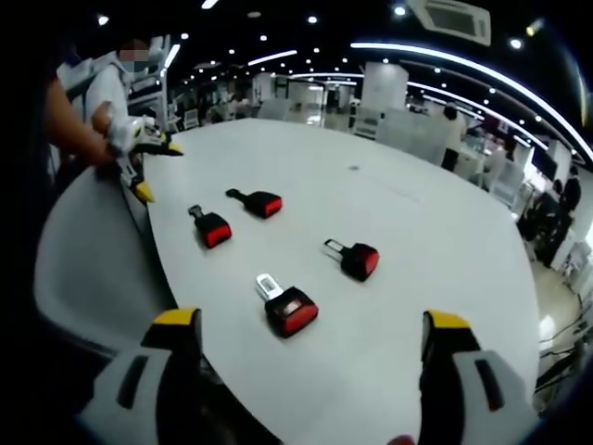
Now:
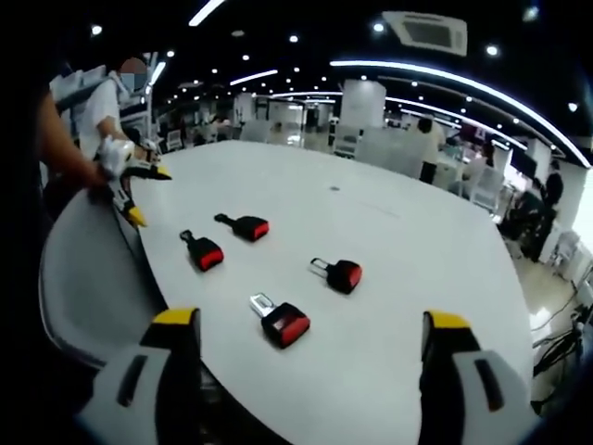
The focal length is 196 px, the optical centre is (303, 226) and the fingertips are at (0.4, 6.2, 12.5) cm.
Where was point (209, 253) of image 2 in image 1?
[217, 229]
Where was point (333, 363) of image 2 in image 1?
[339, 357]
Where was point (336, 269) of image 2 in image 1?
[352, 252]
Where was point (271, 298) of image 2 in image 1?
[277, 281]
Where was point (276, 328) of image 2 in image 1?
[280, 315]
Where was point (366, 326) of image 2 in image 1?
[378, 318]
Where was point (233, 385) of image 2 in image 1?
[230, 375]
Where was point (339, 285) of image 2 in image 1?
[354, 270]
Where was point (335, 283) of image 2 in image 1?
[350, 268]
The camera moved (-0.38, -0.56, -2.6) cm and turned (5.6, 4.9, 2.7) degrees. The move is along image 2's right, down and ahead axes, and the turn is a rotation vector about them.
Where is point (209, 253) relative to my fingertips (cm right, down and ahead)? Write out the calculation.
In image 1: (217, 229)
Lens distortion: too large to triangulate
Estimated depth ≈ 30.7 cm
Right of the camera ≈ -16.0 cm
Down from the camera ≈ 4.6 cm
From the fingertips = (right, down, depth) − fingertips = (-16.0, 4.6, 30.7) − (0.4, 6.2, 12.5) = (-16.4, -1.6, 18.2) cm
Is that point where the fingertips would close? no
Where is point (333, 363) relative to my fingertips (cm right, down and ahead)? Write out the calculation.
In image 1: (339, 357)
Lens distortion: too large to triangulate
Estimated depth ≈ 19.4 cm
Right of the camera ≈ 3.6 cm
Down from the camera ≈ 16.7 cm
From the fingertips = (right, down, depth) − fingertips = (3.6, 16.7, 19.4) − (0.4, 6.2, 12.5) = (3.2, 10.5, 6.9) cm
Is that point where the fingertips would close? no
